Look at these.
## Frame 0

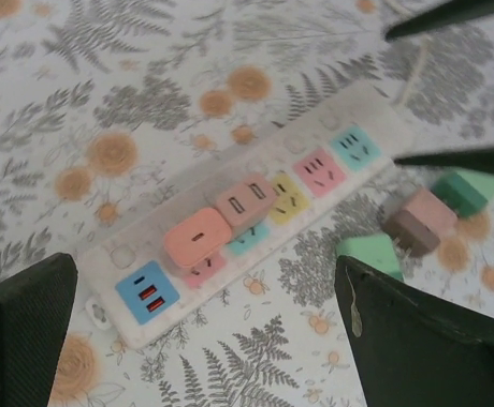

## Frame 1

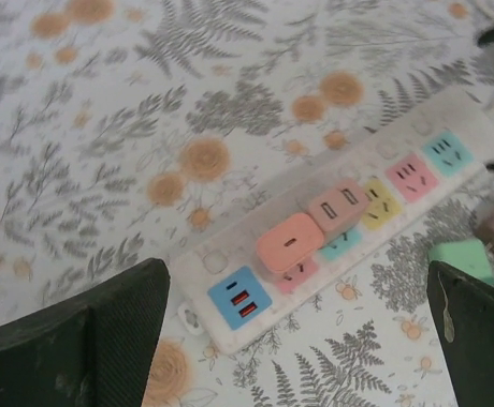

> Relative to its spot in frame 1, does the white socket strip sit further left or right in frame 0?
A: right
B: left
B
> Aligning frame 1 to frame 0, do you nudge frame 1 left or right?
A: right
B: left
B
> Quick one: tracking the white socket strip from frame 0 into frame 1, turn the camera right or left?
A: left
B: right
B
